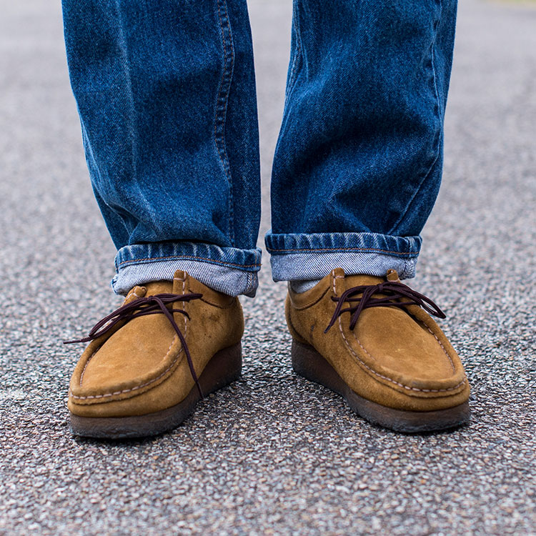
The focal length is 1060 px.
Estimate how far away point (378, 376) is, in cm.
129.7
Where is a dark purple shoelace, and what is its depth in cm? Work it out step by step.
Pixel: (144, 310)
Edge pixels: (63, 341), (188, 317)
Span in the image = √((188 − 63)² + (341 − 317)²) = 127 px
Physical span ≈ 16.1 cm
Depth = focal length × physical span / span in the image = 1060 × 16.1 / 127 = 134.4 cm
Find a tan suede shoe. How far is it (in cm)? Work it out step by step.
Pixel: (378, 351)
Edge pixels: (289, 291), (468, 419)
Span in the image = √((468 − 289)² + (419 − 291)²) = 220 px
Physical span ≈ 27.7 cm
Depth = focal length × physical span / span in the image = 1060 × 27.7 / 220 = 133.5 cm
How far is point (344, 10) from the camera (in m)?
1.35
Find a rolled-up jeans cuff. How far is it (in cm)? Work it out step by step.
Pixel: (340, 255)
Edge pixels: (270, 255), (417, 254)
Span in the image = √((417 − 270)² + (255 − 254)²) = 147 px
Physical span ≈ 19.5 cm
Depth = focal length × physical span / span in the image = 1060 × 19.5 / 147 = 140.6 cm
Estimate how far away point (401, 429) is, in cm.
128.0
